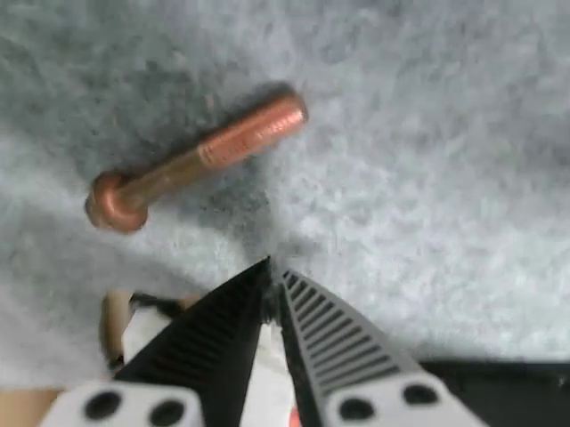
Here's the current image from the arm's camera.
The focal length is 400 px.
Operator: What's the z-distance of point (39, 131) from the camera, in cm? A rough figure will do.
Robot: 13
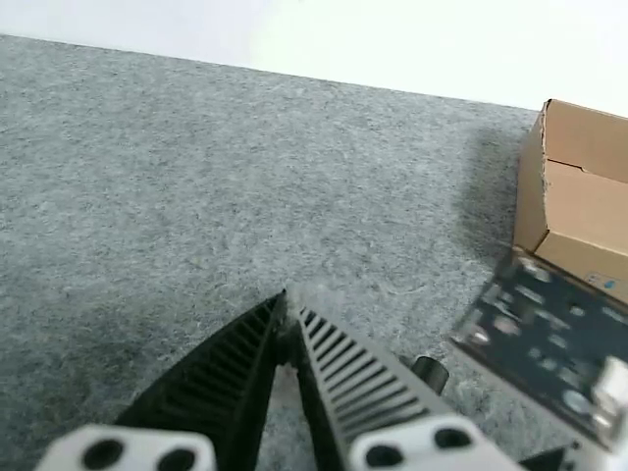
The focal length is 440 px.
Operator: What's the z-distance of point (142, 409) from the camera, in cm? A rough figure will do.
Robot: 8
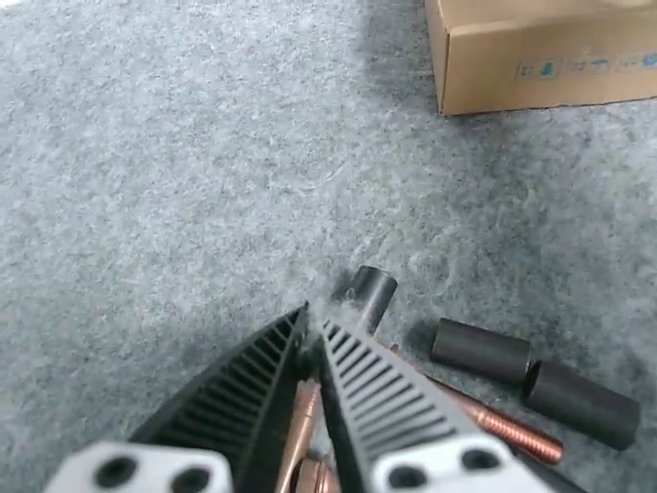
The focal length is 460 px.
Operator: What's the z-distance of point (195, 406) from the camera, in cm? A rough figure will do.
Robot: 9
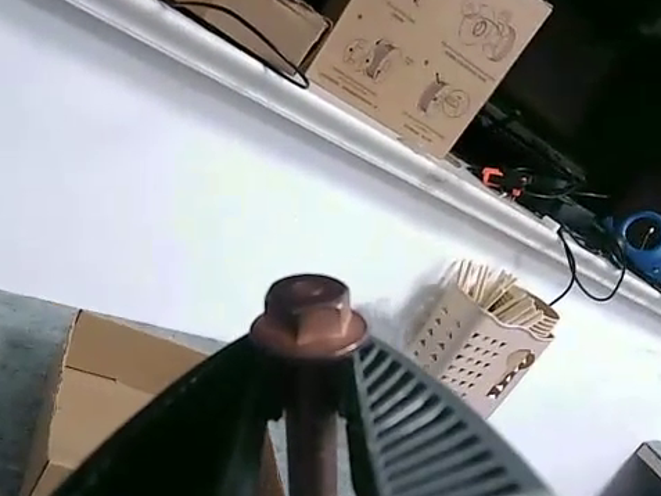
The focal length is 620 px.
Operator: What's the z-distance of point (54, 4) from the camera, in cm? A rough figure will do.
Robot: 42
